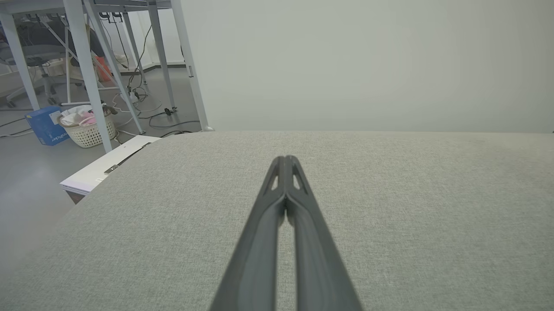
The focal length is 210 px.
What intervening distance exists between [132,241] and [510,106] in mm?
956

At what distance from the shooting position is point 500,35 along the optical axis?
496 mm

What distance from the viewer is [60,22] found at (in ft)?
5.420

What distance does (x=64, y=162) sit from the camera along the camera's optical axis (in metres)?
1.178

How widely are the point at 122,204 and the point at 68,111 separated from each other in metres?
1.462

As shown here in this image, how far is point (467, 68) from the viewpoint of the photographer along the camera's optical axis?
54.9 centimetres

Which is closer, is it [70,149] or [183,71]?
[70,149]

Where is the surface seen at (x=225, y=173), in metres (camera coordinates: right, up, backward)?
(-0.082, -0.042, -0.341)

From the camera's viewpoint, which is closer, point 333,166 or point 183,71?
point 333,166

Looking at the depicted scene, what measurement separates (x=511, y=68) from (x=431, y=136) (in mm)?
381

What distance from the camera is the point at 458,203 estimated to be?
10.25 inches

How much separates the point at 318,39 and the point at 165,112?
138.1 cm

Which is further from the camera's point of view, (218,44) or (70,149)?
(70,149)

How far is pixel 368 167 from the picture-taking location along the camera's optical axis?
33.1 cm

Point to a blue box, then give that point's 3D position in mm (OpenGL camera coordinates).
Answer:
(43, 129), at (-1494, 115, -1275)

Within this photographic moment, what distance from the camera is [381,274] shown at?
0.652 ft

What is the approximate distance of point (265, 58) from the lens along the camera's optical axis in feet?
2.000

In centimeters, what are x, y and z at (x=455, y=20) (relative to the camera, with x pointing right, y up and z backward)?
(43.9, 31.3, -49.5)
